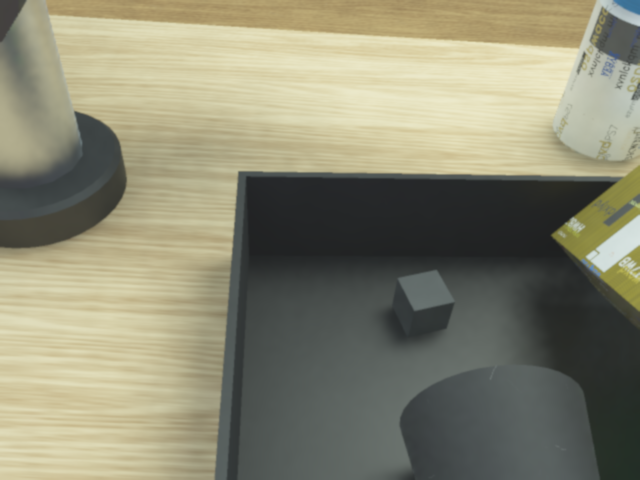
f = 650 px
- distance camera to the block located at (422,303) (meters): 0.400
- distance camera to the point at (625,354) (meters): 0.414
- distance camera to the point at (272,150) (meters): 0.547
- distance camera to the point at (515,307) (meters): 0.437
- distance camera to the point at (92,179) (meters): 0.457
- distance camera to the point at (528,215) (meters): 0.440
